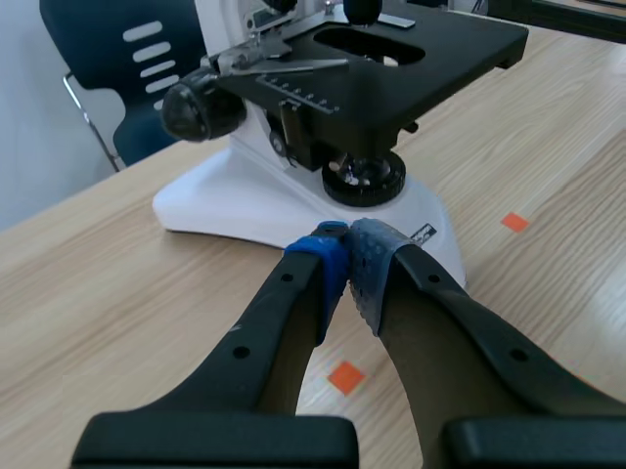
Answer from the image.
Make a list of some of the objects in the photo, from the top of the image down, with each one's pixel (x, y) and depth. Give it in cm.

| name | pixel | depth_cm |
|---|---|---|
| dark blue chair | [135, 49] | 104.3 |
| white and black microscope | [312, 100] | 19.0 |
| orange square sticker | [512, 221] | 35.5 |
| orange square sticker | [346, 377] | 27.5 |

